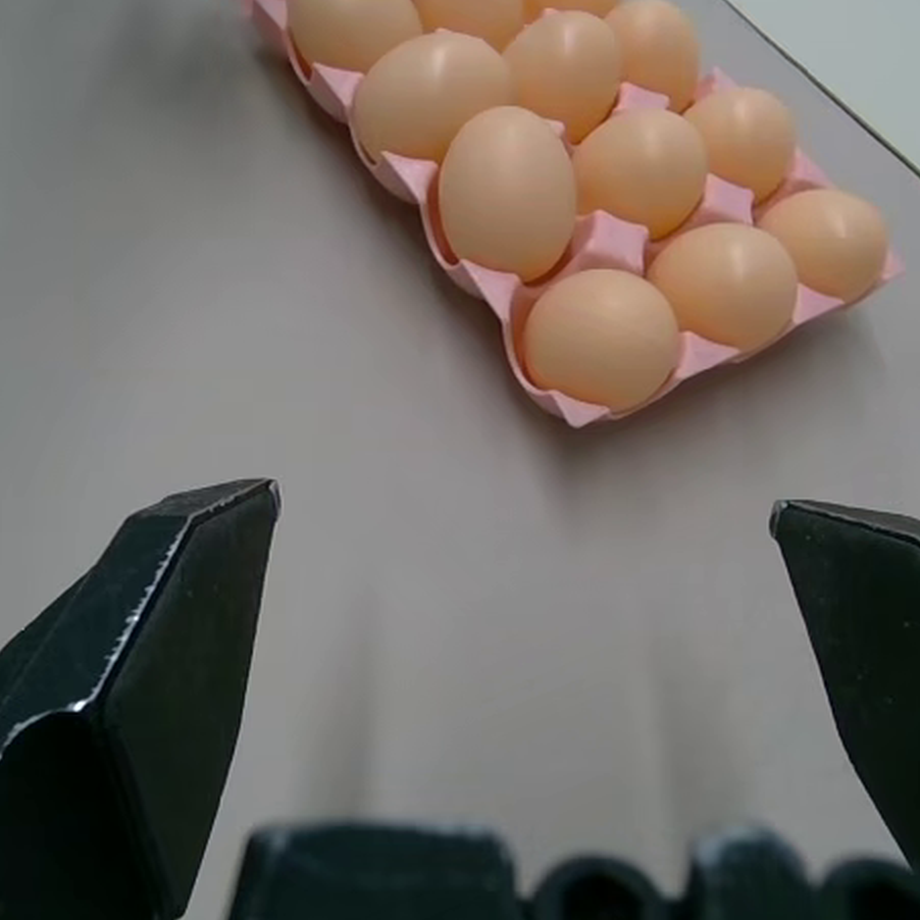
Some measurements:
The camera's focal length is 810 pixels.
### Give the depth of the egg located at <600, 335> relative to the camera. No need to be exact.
approximately 21 cm

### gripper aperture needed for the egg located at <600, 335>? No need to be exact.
approximately 4 cm

